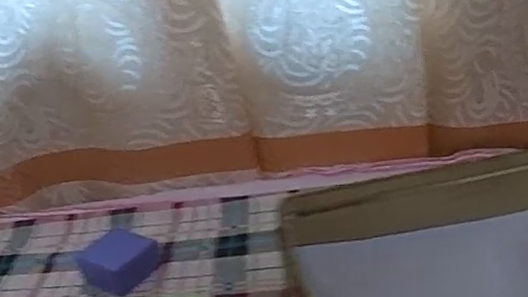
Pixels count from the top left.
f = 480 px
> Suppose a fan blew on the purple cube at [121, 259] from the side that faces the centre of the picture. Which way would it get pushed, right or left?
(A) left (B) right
A
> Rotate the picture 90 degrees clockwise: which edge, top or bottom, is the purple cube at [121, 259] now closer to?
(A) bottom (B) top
B
